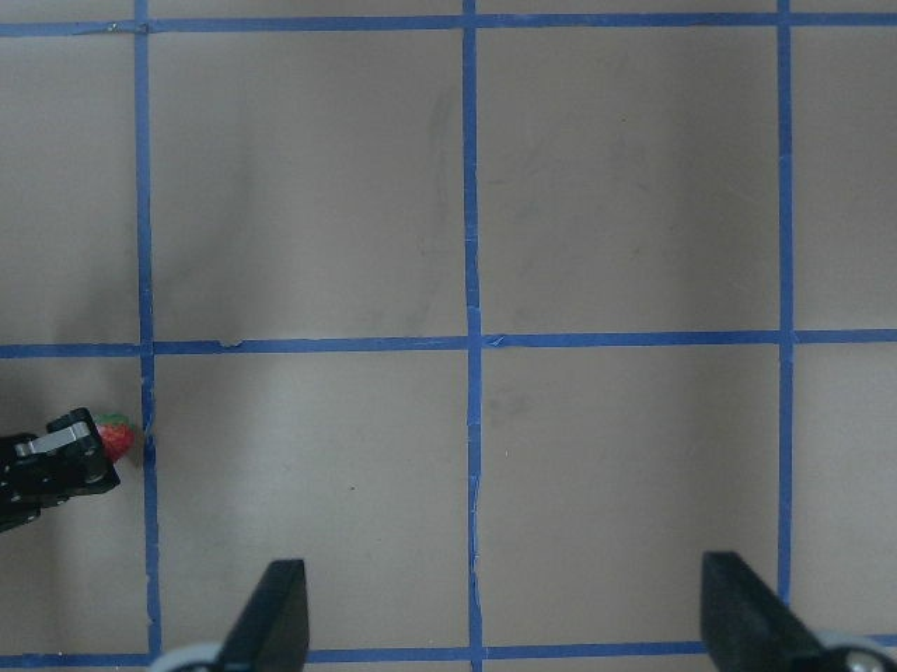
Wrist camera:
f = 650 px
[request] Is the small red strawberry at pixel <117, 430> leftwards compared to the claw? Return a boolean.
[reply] True
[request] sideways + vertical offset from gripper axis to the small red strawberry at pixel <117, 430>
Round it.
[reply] Move 26 centimeters left and 4 centimeters down.
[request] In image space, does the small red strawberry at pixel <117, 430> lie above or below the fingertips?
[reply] In the frame, the small red strawberry at pixel <117, 430> is above the fingertips.
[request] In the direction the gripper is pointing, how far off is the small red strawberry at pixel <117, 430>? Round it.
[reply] Something like 31 centimeters.
